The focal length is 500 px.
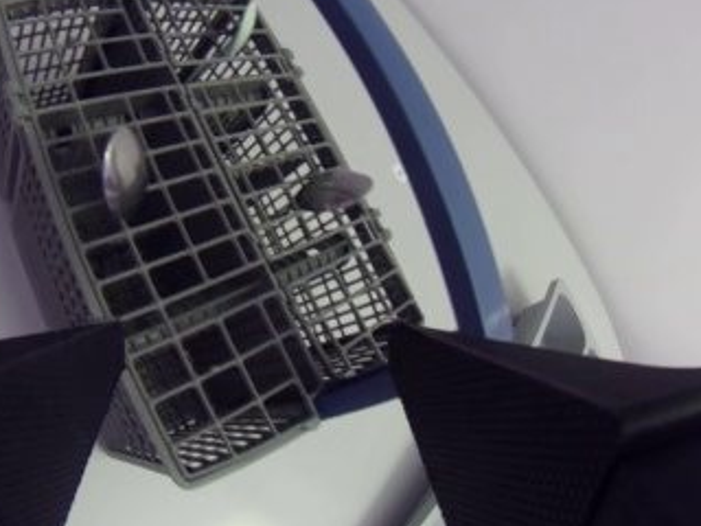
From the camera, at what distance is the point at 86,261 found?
0.492 feet

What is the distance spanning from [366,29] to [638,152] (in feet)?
2.056

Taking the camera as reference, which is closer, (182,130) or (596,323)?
(182,130)

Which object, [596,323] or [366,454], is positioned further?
[596,323]

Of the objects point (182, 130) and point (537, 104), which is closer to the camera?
point (182, 130)

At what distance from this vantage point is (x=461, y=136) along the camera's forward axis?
591mm

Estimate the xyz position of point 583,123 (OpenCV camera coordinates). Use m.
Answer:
(0.332, -0.180, 0.623)

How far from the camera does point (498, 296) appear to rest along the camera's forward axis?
0.138 metres

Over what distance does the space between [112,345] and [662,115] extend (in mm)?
694

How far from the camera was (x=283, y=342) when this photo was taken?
196mm

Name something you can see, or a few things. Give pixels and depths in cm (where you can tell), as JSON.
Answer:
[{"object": "organizer", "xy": [546, 323]}, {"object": "basket", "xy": [174, 209], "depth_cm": 18.3}]

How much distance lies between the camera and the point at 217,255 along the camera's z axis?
19.1cm

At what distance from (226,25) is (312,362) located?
0.568 ft

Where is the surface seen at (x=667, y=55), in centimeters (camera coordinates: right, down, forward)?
(42.4, -24.4, 50.9)

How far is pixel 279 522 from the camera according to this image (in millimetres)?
294

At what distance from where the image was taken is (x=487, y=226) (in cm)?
56.0

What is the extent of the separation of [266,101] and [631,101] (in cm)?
56.0

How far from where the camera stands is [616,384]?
0.187 feet
